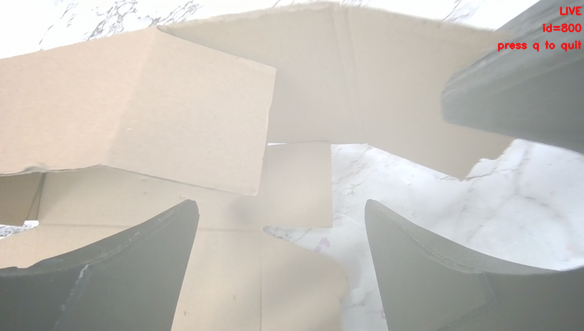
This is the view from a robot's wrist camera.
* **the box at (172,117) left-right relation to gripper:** Left
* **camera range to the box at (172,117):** 83 millimeters
